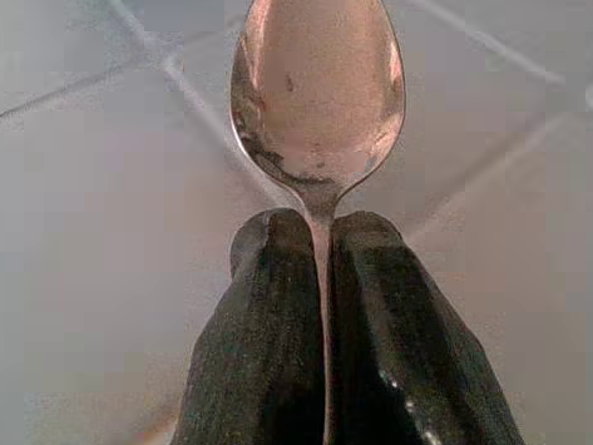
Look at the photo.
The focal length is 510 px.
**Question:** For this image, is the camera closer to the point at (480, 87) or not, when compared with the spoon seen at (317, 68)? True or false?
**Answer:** False

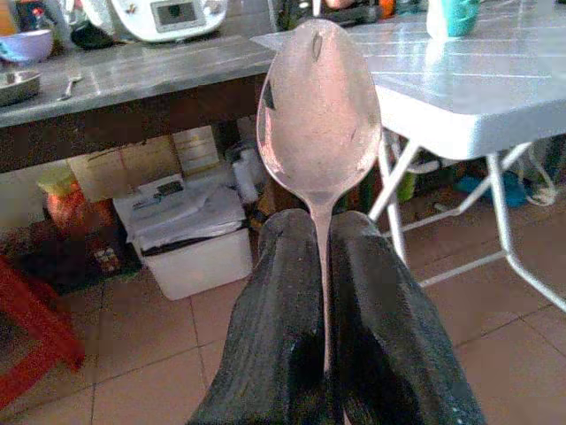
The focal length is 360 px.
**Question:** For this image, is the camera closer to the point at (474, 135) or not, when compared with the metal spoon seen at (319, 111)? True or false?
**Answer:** False

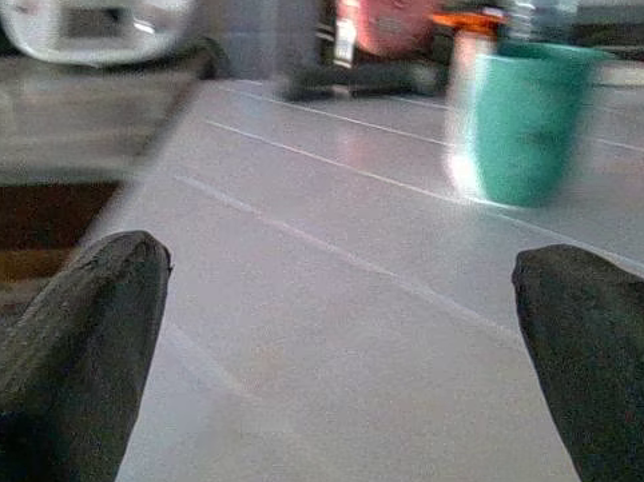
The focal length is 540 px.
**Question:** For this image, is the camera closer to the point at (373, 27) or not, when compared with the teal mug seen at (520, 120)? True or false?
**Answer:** False

